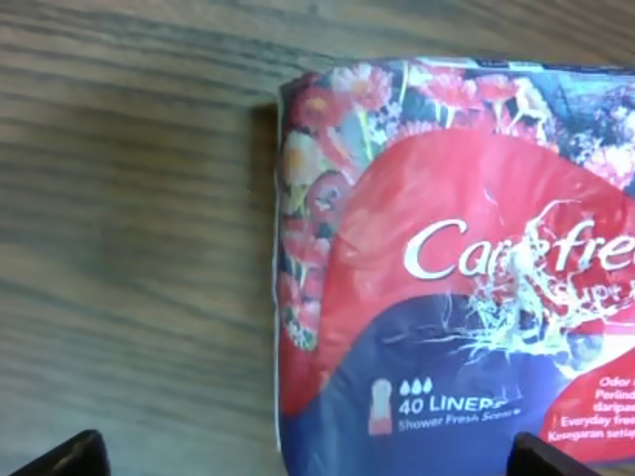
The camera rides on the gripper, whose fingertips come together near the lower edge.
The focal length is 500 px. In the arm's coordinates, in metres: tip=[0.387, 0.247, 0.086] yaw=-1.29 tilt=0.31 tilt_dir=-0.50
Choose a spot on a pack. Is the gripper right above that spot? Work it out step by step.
Pack: at (493, 278)
Going straight down, the gripper lands at: (249, 316)
Error right in the image ≈ 0.052 m
Error up in the image ≈ 0.028 m
Image right, in the arm's axes = (cos(yaw), sin(yaw)) = (cos(-1.29), sin(-1.29)) = (0.277, -0.961)
Image up, in the arm's axes = (-sin(yaw), cos(yaw)) = (0.961, 0.277)
Move = error right × image right + error up × image up = 0.052 × (0.277, -0.961) + 0.028 × (0.961, 0.277) = (0.041, -0.042) m
Target = tip + move = (0.387, 0.247) + (0.041, -0.042) = (0.428, 0.205) m
Distance to move = √(0.041² + (-0.042)²) = 0.059 m
Lined up (within 0.02 m)? 0.059 ≥ 0.02, so no
